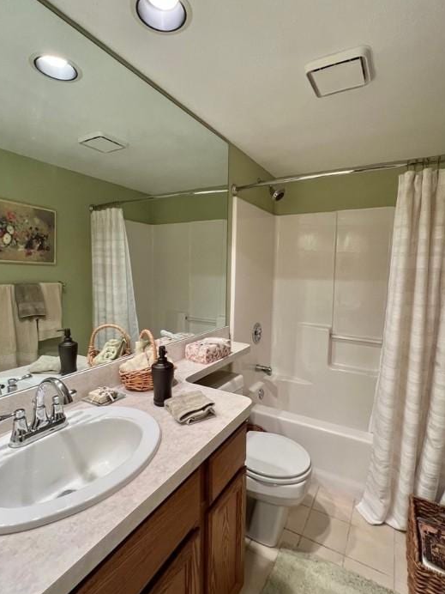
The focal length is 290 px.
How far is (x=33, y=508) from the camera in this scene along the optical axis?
0.59 meters

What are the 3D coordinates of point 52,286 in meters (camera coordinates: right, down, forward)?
(-0.64, -0.04, 1.08)

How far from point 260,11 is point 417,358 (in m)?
1.70

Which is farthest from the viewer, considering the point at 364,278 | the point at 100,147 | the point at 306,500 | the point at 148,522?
the point at 364,278

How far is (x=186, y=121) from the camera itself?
63.2 inches

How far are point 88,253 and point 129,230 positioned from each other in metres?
0.28

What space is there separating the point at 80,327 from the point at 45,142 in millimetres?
694

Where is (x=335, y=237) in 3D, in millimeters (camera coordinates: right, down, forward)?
(974, -511, 2491)

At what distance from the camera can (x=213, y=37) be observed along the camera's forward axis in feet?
3.54

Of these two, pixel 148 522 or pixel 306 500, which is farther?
pixel 306 500

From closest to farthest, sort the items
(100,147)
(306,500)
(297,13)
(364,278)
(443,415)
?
(297,13) → (100,147) → (443,415) → (306,500) → (364,278)

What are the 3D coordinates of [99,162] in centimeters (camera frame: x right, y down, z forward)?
(-52, -57, 123)

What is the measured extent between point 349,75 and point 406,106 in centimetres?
48

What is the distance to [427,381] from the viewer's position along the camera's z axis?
1.61m

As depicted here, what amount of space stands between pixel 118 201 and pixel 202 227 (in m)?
0.68

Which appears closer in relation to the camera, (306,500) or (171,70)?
(171,70)

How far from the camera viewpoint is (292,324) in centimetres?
268

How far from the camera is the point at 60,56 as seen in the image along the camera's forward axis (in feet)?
3.45

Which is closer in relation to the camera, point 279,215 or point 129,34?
point 129,34

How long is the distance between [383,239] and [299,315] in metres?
0.92

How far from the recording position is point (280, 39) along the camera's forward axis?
1.09 meters

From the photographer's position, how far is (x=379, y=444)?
1682mm

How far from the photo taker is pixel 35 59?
1.00m
